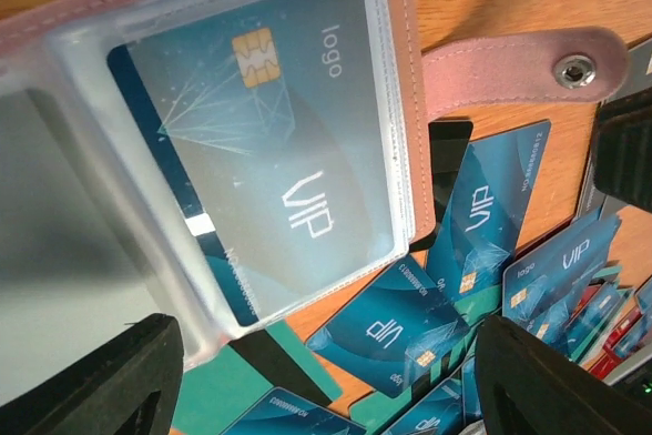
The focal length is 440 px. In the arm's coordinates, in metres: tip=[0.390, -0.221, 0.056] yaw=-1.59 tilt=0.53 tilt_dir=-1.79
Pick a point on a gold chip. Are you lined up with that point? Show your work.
Gold chip: at (254, 49)
Spot straight below the gripper: (272, 256)
Error right in the image ≈ 0.000 m
Error up in the image ≈ 0.056 m
Image right, in the arm's axes = (cos(yaw), sin(yaw)) = (cos(-1.59), sin(-1.59)) = (-0.019, -1.000)
Image up, in the arm's axes = (-sin(yaw), cos(yaw)) = (1.000, -0.019)
Move = error right * image right + error up * image up = 0.000 * (-0.019, -1.000) + 0.056 * (1.000, -0.019) = (0.056, -0.001) m
New position = tip + move = (0.390, -0.221) + (0.056, -0.001) = (0.446, -0.222) m
Distance to move = sqrt(0.056^2 + (-0.001)^2) = 0.056 m
Lined up (within 0.02 m)? 0.056 >= 0.02, so no
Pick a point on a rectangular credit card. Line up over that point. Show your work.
Rectangular credit card: at (397, 330)
Spot straight below the gripper: (272, 256)
Error right in the image ≈ 0.058 m
Error up in the image ≈ -0.075 m
Image right, in the arm's axes = (cos(yaw), sin(yaw)) = (cos(-1.59), sin(-1.59)) = (-0.019, -1.000)
Image up, in the arm's axes = (-sin(yaw), cos(yaw)) = (1.000, -0.019)
Move = error right * image right + error up * image up = 0.058 * (-0.019, -1.000) + (-0.075) * (1.000, -0.019) = (-0.076, -0.057) m
New position = tip + move = (0.390, -0.221) + (-0.076, -0.057) = (0.314, -0.278) m
Distance to move = sqrt((-0.076)^2 + (-0.057)^2) = 0.095 m
Lined up before the move (within 0.02 m)? 0.095 >= 0.02, so no
